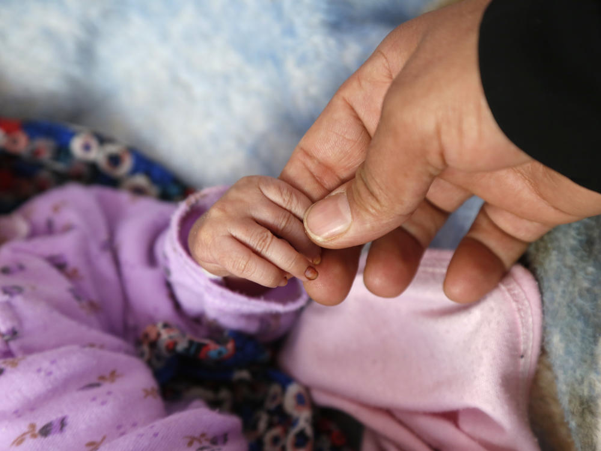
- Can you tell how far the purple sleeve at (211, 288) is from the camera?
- 0.207 metres.
